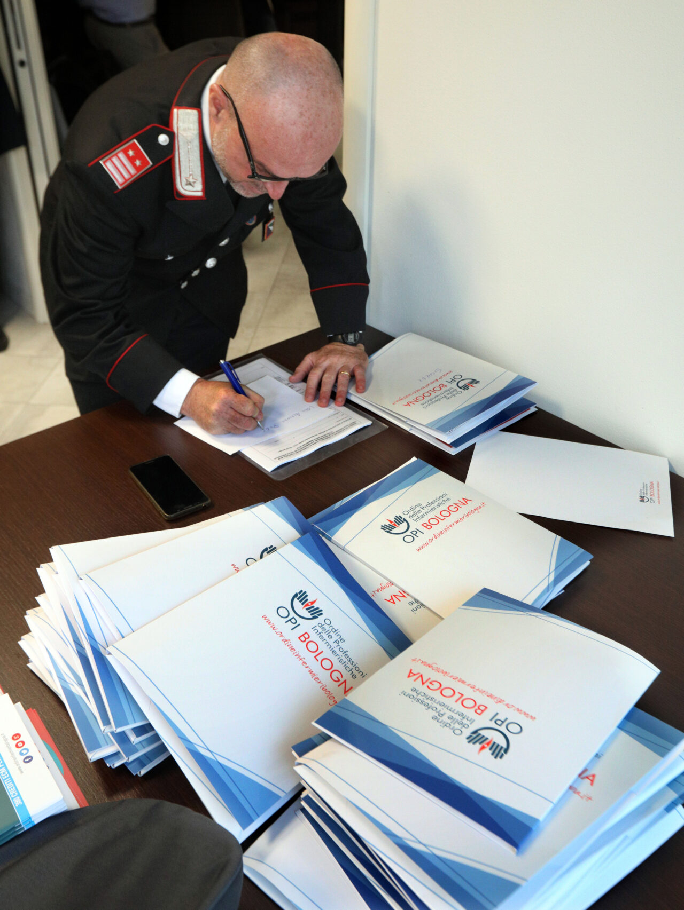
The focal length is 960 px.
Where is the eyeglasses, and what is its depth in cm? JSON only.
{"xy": [251, 159], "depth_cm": 133.1}
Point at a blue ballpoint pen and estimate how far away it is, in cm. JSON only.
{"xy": [235, 382], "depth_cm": 139.5}
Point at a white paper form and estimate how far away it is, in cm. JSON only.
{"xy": [575, 482], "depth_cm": 128.6}
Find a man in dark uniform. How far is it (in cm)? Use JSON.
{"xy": [196, 221], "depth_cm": 144.6}
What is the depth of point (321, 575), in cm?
107.4
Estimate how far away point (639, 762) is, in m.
0.899
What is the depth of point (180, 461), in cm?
132.1
